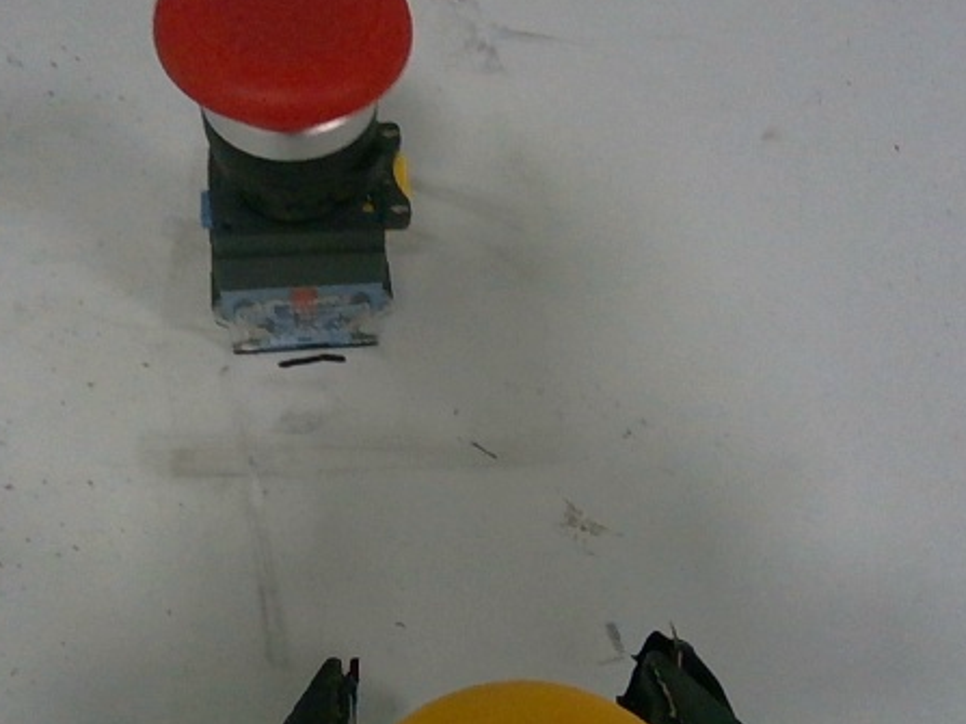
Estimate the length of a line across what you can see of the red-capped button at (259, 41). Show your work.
Actual size ~ 3.7 cm
Endpoints: (156, 41), (409, 41)
Size in pixels = 409 - 156 = 253 px
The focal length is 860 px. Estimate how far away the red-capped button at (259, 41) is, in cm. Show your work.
Distance from the camera = focal length * actual size / size in pixels = 860 * 3.7 / 253 = 12.6 cm
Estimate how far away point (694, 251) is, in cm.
20.7
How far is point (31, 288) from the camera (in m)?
0.19
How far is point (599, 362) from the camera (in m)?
0.19
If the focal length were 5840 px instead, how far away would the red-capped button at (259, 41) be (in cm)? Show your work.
Distance from the camera = focal length * actual size / size in pixels = 5840 * 3.7 / 253 = 85.4 cm
